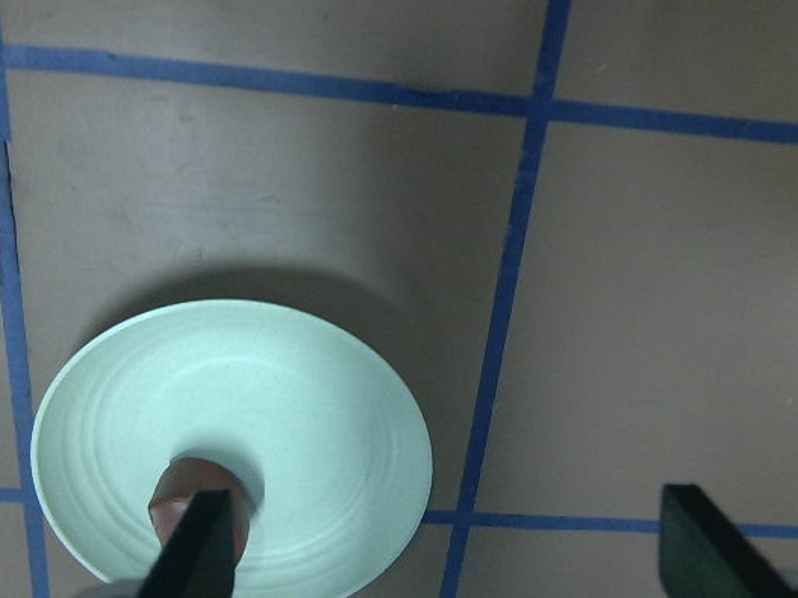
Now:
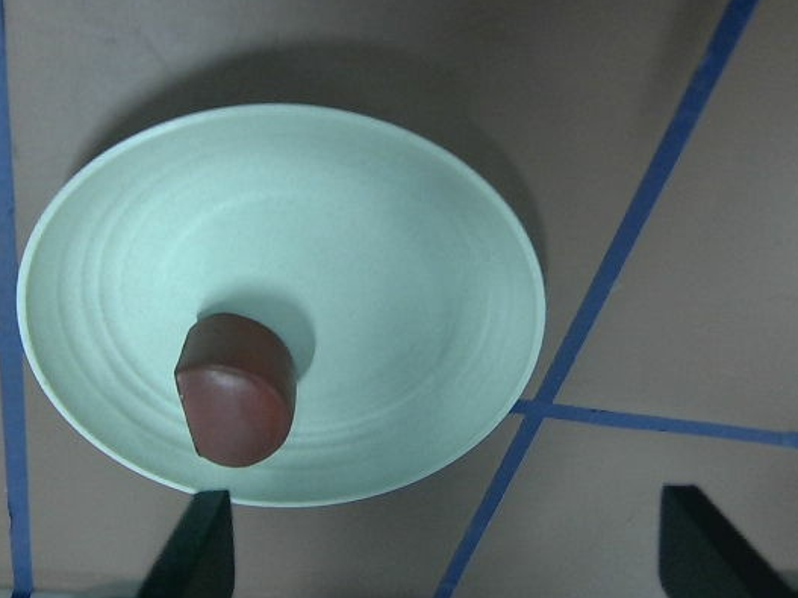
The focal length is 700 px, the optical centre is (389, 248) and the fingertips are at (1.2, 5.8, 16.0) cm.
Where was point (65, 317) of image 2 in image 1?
[69, 471]
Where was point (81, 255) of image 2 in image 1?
[78, 421]
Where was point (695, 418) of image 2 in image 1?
[603, 513]
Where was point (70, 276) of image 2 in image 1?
[71, 438]
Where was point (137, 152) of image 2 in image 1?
[110, 341]
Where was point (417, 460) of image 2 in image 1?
[360, 570]
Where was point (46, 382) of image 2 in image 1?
[55, 524]
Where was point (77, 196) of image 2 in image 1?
[71, 376]
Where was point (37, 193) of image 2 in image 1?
[45, 378]
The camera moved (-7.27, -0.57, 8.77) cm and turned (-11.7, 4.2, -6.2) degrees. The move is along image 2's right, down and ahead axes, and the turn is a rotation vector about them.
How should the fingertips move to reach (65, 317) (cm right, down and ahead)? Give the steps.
Match in image 1: (69, 471)
Lens distortion: small
Corrected for the turn = (69, 471) rotated by (11.7, -4.2, 6.2) degrees = (4, 289)
Disparity in x = 4 - 65 = -61 px
Pixels from centre = 4 - 389 = -385 px
Depth = (focal length · move right - pixels from centre · move ahead) / disparity = (700 · (-7.27) - (-385) · 8.77) / (-61) = (-5089 - (-3376.45)) / (-61) = -1712.55 / (-61) = 28.1 cm
Right of the camera = (x - centre x) · depth / focal length = (65 - 389) · 28.1 / 700 = -13.0 cm
Down from the camera = (y - centre y) · depth / focal length = (317 - 248) · 28.1 / 700 = 2.8 cm
Offset = (right, down, depth) - fingertips = (-13.0, 2.8, 28.1) - (1.2, 5.8, 16.0) = (-14.2, -3.0, 12.1) cm
Is that point where the fingertips would close? no
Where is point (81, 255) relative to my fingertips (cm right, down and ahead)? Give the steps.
Match in image 1: (78, 421)
Lens distortion: small
Corrected for the turn = (78, 421) rotated by (11.7, -4.2, 6.2) degrees = (13, 241)
Disparity in x = 13 - 81 = -68 px
Pixels from centre = 13 - 389 = -376 px
Depth = (focal length · move right - pixels from centre · move ahead) / disparity = (700 · (-7.27) - (-376) · 8.77) / (-68) = (-5089 - (-3297.52)) / (-68) = -1791.48 / (-68) = 26.3 cm
Right of the camera = (x - centre x) · depth / focal length = (81 - 389) · 26.3 / 700 = -11.6 cm
Down from the camera = (y - centre y) · depth / focal length = (255 - 248) · 26.3 / 700 = 0.3 cm
Offset = (right, down, depth) - fingertips = (-11.6, 0.3, 26.3) - (1.2, 5.8, 16.0) = (-12.8, -5.5, 10.3) cm
Is that point where the fingertips would close? no
